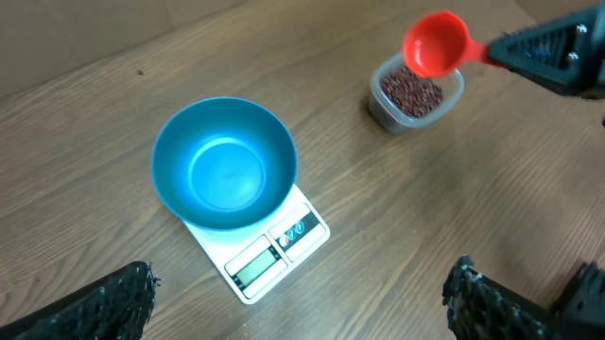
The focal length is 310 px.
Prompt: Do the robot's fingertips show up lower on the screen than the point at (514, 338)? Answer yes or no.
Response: No

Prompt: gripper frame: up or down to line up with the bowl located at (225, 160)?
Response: Down

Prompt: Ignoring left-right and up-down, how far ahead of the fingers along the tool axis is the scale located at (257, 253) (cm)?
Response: Around 24.7 cm

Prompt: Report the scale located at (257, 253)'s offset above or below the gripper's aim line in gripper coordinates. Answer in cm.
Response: Down 20.7 cm

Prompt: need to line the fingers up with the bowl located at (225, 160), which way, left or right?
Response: Left

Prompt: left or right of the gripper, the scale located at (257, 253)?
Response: Left

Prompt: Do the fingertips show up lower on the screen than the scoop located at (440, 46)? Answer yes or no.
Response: Yes

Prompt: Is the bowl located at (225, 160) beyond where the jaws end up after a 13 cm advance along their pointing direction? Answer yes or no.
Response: Yes

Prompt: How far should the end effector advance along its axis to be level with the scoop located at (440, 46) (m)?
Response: Around 0.277 m

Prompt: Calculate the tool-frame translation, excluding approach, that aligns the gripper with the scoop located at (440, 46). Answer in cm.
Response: Right 14.3 cm, then up 4.8 cm

